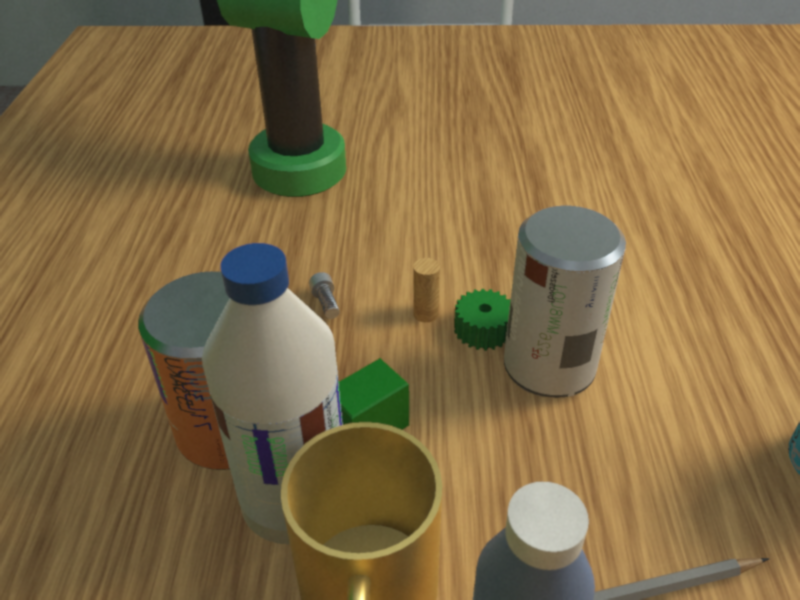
distance camera to the bottle at pixel (268,380): 36.0 centimetres
the cylinder at pixel (426,290) depth from viewpoint: 56.6 centimetres
straight-line distance the spot at (565,441) to the bolt at pixel (324,293): 21.6 centimetres
nearer to lens (the spot at (584,254) / the bolt at pixel (324,293)): The spot at (584,254)
